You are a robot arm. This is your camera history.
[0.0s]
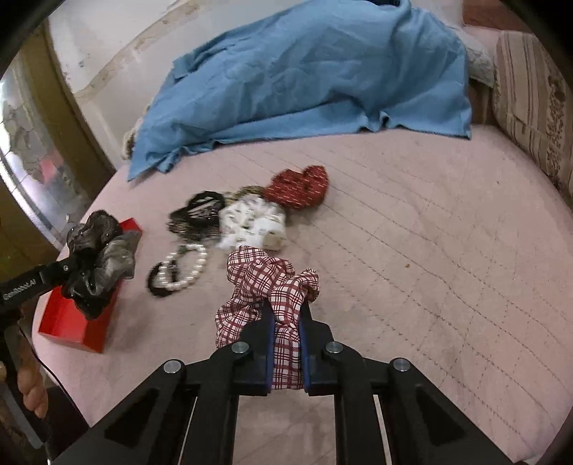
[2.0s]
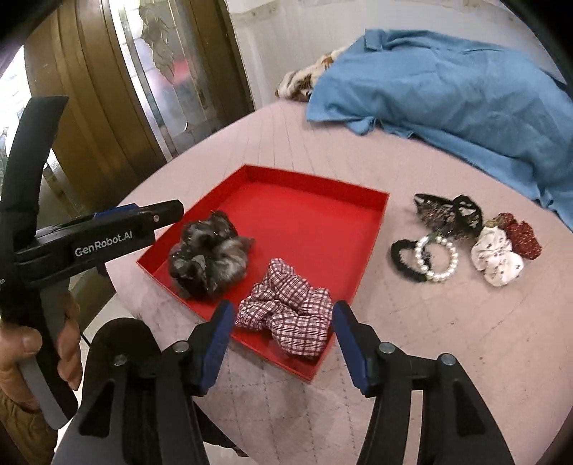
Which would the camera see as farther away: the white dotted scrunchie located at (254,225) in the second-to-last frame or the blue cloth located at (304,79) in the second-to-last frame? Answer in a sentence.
The blue cloth lies farther out.

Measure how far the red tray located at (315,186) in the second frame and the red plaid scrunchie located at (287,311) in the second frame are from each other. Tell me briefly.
roughly 0.196m

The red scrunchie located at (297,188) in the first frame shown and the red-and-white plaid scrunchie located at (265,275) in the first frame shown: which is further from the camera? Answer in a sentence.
The red scrunchie sits farther back.

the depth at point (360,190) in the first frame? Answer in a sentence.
It's about 0.274m away.

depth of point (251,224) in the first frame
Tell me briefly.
0.240m.

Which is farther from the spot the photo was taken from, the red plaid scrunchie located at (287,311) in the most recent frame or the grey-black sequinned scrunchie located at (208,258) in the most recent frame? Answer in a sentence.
The grey-black sequinned scrunchie is more distant.

